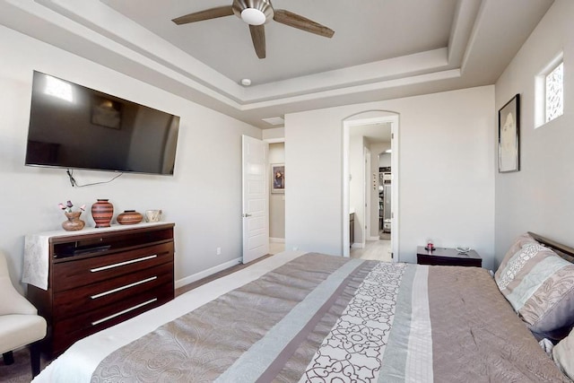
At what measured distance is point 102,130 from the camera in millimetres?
2543

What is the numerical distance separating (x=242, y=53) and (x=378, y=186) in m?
5.74

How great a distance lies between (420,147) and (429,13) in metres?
1.67

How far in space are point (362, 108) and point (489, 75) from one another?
4.90ft

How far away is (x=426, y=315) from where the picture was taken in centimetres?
132

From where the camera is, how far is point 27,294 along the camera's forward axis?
2229 mm

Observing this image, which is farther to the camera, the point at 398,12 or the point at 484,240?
the point at 484,240

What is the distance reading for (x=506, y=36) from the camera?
86.9 inches

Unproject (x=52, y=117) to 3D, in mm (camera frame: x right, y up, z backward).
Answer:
(-1899, 603, -2182)

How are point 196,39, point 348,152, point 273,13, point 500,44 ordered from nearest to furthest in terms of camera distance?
point 273,13, point 500,44, point 196,39, point 348,152

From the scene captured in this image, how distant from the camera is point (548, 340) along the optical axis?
1.13 m

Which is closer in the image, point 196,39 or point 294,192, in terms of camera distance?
point 196,39

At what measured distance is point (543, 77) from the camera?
6.79 ft

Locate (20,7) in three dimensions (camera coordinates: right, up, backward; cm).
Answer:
(-190, 131, -192)

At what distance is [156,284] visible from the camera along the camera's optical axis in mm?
2801

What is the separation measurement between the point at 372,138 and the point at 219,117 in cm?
402

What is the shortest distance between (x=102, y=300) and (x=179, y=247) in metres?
1.38

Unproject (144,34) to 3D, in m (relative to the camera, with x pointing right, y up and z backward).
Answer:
(-1.38, 1.53, -2.62)

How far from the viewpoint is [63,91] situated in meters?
2.22

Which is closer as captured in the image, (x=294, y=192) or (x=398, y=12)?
(x=398, y=12)

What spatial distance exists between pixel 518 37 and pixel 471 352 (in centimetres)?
255

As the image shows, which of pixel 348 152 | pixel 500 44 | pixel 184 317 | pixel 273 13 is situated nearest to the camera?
pixel 184 317

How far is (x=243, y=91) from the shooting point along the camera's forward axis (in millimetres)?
4059
